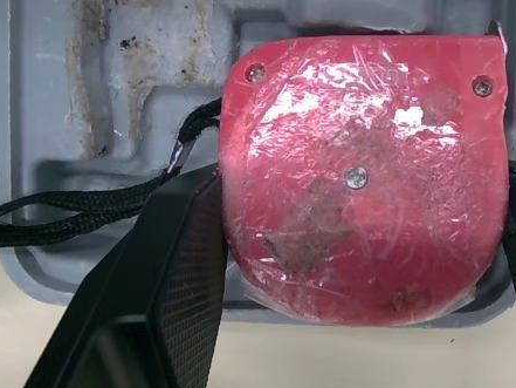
Question: What does the red tape measure measure across, in millimetres? Roughly is fine.
Answer: roughly 54mm

